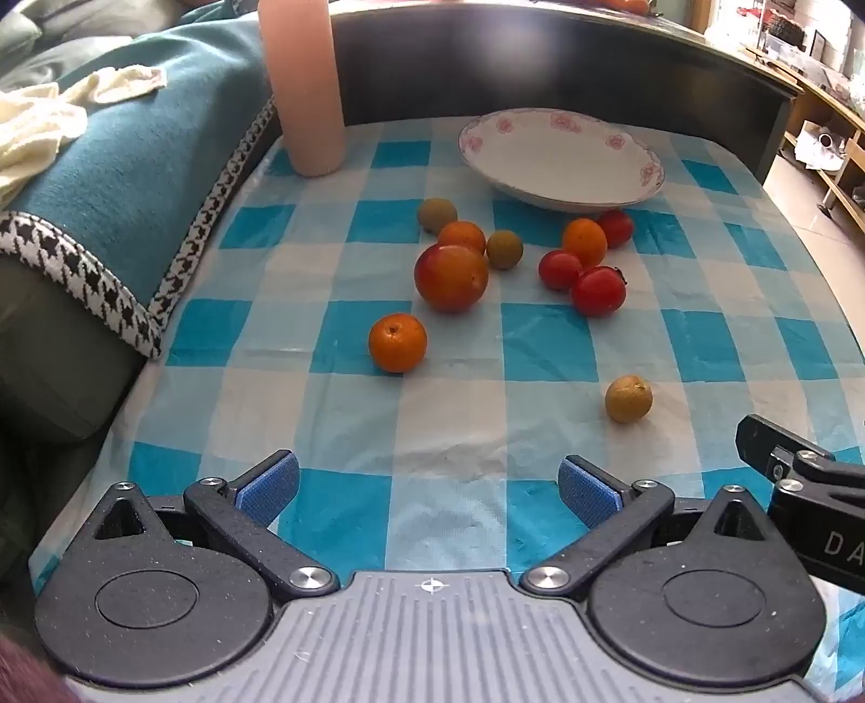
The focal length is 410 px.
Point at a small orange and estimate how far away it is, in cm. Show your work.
Location: (398, 338)
Endpoints: (368, 343), (427, 343)
Span in pixels = 427 - 368 = 59 px
Actual span: about 3.2 cm
Depth = focal length * actual span / span in pixels = 410 * 3.2 / 59 = 22.2 cm
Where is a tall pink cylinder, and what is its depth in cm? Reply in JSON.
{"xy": [304, 37], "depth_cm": 23.1}
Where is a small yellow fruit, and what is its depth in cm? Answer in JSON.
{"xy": [629, 393], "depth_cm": 19.2}
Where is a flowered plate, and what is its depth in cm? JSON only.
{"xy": [557, 159], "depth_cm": 33.5}
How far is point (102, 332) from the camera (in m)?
0.186
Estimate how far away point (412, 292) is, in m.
0.260
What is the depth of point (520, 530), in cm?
17.8
